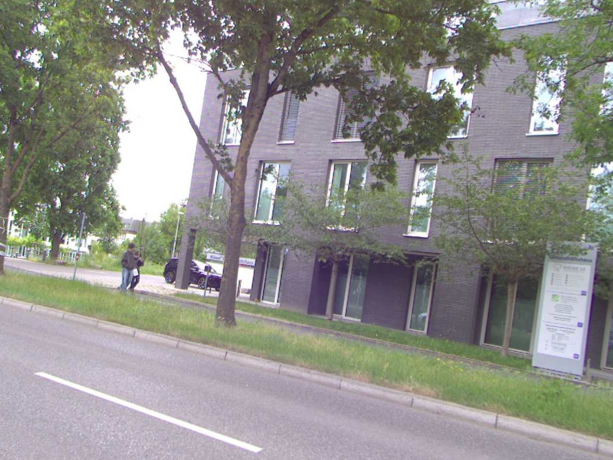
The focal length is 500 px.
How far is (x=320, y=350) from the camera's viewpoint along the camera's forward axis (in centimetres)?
855

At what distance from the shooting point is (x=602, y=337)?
16.6m

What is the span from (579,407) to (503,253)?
7.32 meters

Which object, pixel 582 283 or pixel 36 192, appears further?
pixel 36 192

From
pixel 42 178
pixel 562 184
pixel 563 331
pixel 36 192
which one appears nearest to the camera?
pixel 563 331

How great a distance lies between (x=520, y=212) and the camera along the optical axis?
1362cm

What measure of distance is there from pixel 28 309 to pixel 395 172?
8336 mm

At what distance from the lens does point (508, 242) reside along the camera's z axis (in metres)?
14.2

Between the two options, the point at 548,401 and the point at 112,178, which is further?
the point at 112,178

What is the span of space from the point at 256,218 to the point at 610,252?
11.6 meters

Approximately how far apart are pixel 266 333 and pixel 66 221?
86.2 ft

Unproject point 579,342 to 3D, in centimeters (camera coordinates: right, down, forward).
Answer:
(618, 249, 1205)

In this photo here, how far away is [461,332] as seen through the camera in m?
17.2

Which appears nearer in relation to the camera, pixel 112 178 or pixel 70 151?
pixel 70 151

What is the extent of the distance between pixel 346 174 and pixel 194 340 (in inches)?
580

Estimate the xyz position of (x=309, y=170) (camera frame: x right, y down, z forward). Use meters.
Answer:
(0.05, -2.37, 21.16)

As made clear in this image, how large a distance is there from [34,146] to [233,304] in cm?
950

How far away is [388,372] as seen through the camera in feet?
24.5

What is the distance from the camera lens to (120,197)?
3645 cm

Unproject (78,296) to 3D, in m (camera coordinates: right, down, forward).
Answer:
(-6.19, 1.73, 12.87)

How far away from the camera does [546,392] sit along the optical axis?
7245mm

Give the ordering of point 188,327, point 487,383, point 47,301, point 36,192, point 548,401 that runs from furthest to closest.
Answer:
point 36,192, point 47,301, point 188,327, point 487,383, point 548,401

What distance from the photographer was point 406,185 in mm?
19001
